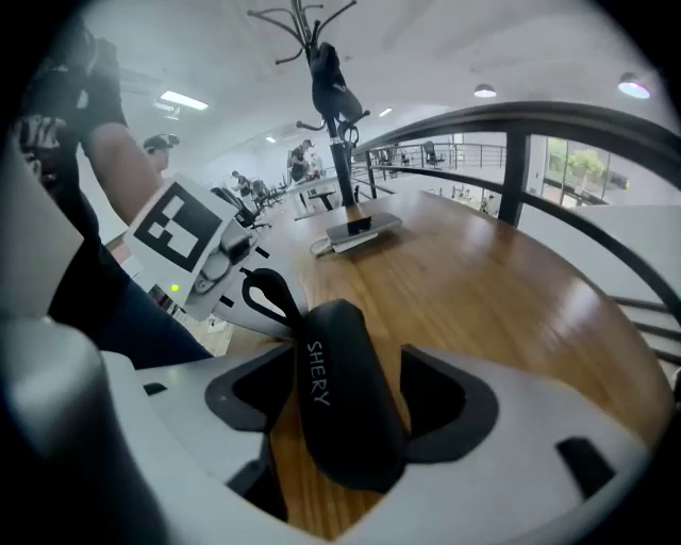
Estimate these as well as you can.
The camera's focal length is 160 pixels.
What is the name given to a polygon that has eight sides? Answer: An octagon
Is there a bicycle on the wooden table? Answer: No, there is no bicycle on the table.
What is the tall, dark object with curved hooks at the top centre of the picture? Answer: It is a coat rack.
How long would a straight line from the case seen at (x=338, y=395) to the spot at pixel (x=266, y=318) be? Answer: About 107 mm.
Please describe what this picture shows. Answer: A wide-angle view shows a gripper around a black case on a wooden table beside a dark railing, with a coat rack and several people in a bright, white-walled room behind it.
Farther one, the case seen at (x=338, y=395) or the spot at pixel (x=420, y=172)? Answer: The spot at pixel (x=420, y=172).
